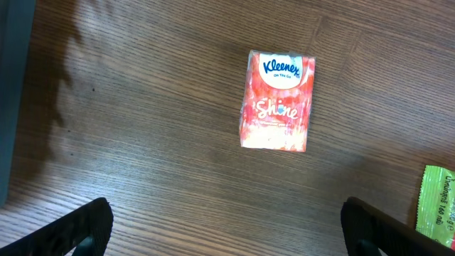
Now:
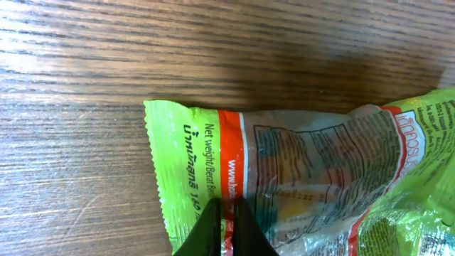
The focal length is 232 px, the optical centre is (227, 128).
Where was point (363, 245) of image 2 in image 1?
out of view
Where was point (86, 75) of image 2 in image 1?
[353, 143]
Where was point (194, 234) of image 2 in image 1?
on the gripper
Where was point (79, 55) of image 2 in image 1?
[355, 136]
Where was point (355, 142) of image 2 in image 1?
out of view
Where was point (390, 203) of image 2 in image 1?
out of view
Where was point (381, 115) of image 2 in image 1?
out of view
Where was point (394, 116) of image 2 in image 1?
out of view
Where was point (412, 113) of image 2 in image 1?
out of view
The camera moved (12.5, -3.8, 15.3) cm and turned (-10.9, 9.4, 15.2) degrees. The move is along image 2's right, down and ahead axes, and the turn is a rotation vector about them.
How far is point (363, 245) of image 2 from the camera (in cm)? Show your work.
Same point in image 1: out of view, so can't triangulate
Depth ≈ 13.3 cm
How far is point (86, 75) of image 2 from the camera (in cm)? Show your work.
Same point in image 1: (353, 143)
Lens distortion: small
With the camera's turn undone = (353, 143) rotated by (10.9, -9.4, -15.2) degrees = (303, 73)
Shift in x = 303 - 86 = 217 px
Pixels from centre = 303 - 227 = 76 px
Depth = (focal length × move right - pixels from centre × move ahead) / shift = (232 × 12.5 - 76 × 15.3) / 217 = (2900 - 1162.8) / 217 = 1737.2 / 217 = 8.0 cm
